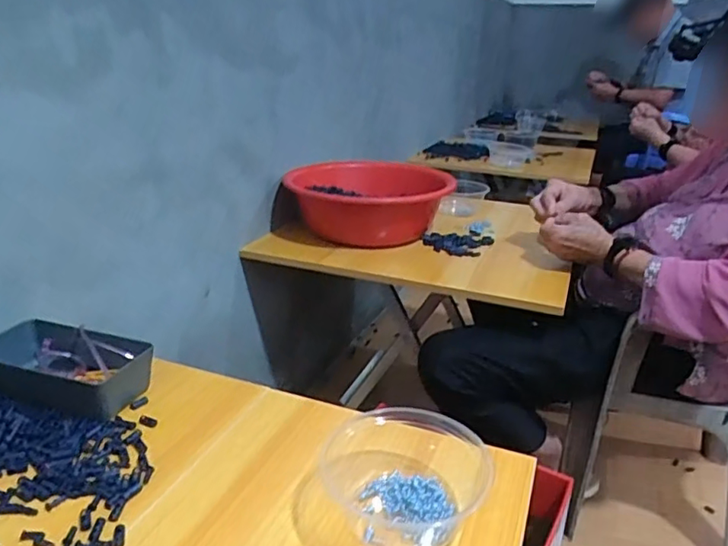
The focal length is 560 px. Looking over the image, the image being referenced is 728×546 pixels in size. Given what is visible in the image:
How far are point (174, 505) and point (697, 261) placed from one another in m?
0.79

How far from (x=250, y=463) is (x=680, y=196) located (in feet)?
2.83

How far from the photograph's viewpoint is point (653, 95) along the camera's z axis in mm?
2373

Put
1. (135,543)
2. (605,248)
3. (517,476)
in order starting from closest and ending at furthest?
(135,543) < (517,476) < (605,248)

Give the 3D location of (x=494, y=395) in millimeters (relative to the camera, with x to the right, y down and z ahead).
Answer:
(210, 197, 908)

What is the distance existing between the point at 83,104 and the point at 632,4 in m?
2.04

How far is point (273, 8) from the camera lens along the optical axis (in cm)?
102.2

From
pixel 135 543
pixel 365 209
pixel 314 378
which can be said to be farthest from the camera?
pixel 314 378

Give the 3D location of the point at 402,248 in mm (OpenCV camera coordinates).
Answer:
(75, -48, 1100)

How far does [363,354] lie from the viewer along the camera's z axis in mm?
1706

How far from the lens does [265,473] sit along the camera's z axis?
530 mm

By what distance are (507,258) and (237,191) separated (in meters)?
0.51

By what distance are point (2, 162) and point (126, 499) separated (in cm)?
38.1

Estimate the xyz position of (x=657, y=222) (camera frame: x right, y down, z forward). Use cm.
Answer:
(51.6, -8.9, 99.1)

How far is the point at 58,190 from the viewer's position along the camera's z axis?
2.199ft

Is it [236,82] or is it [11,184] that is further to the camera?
[236,82]

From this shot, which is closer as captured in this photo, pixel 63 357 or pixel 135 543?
pixel 135 543

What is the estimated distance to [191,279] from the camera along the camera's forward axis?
91.4cm

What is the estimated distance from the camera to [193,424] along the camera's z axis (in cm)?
58.9

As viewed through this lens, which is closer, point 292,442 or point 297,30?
point 292,442

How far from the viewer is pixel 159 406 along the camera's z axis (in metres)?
0.60

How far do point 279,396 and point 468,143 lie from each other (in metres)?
1.65

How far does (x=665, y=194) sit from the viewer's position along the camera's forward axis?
1.06 metres
